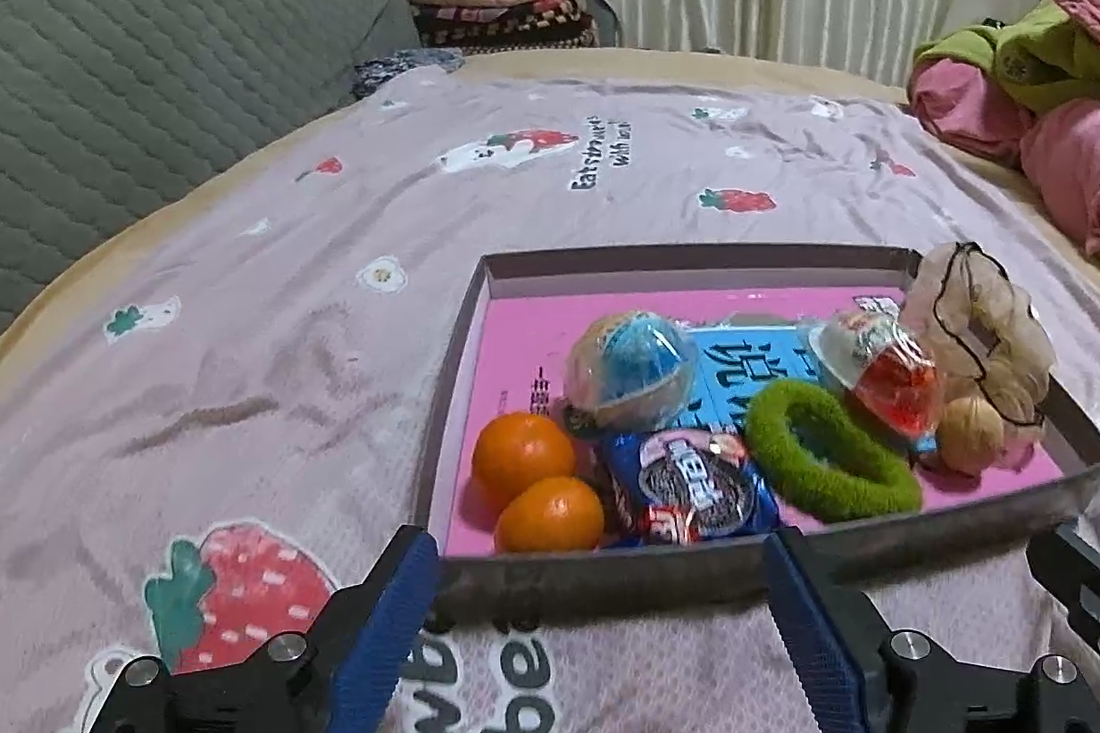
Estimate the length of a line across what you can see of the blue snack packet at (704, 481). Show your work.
Real span: about 5.2 cm
Edges: (613, 494), (761, 474)
Apparent span = sqrt((761 - 613)^2 + (494 - 474)^2) = 149 px
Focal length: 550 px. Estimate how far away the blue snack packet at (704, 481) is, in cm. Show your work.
Distance = focal length * real span / apparent span = 550 * 5.2 / 149 = 19.2 cm
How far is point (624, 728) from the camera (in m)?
0.150
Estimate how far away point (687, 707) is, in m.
0.154
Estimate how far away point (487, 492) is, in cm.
19.7
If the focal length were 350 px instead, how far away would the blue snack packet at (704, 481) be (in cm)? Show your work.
Distance = focal length * real span / apparent span = 350 * 5.2 / 149 = 12.2 cm
